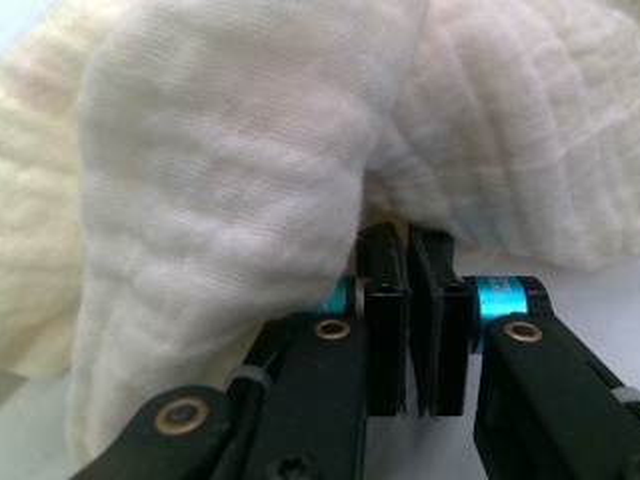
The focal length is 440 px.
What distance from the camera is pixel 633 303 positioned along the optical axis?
103mm

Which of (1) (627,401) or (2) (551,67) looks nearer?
(1) (627,401)

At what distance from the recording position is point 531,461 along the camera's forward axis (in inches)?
2.36

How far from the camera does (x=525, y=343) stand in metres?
0.065

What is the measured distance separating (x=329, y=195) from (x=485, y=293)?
0.108 feet

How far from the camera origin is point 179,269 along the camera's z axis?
0.230ft

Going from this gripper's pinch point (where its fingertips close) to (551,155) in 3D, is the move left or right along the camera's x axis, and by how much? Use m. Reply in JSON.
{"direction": "right", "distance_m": 0.031}

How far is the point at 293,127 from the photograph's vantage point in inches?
2.59

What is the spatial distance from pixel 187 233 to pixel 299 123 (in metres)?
0.024

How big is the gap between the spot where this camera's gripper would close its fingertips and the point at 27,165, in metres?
0.097

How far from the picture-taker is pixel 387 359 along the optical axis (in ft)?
0.257

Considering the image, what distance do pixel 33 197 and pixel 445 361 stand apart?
0.108 metres

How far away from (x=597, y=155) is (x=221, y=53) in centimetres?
8.2

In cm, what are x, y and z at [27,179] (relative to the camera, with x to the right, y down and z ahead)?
(-7.4, -1.5, 11.6)

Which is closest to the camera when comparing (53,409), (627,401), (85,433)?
(627,401)

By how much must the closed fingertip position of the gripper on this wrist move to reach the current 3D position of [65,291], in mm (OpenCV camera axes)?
(-85, 6, 5)

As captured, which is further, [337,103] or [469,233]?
[469,233]

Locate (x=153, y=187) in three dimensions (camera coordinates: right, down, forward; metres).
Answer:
(-0.026, -0.008, 0.071)

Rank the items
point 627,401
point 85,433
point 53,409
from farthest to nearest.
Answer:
point 53,409
point 85,433
point 627,401

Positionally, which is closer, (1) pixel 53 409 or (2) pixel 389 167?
(2) pixel 389 167

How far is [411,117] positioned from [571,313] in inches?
2.52

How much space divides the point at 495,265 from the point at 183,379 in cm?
6.8

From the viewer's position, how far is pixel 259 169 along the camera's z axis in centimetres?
6.7

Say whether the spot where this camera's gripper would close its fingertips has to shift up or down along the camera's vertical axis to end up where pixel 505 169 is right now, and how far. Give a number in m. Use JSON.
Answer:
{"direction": "up", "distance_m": 0.023}

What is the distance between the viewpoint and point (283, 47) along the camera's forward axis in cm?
6.3

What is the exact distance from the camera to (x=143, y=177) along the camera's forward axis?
71 mm

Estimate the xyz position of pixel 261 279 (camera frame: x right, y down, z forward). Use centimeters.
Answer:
(-0.9, 0.6, 7.0)
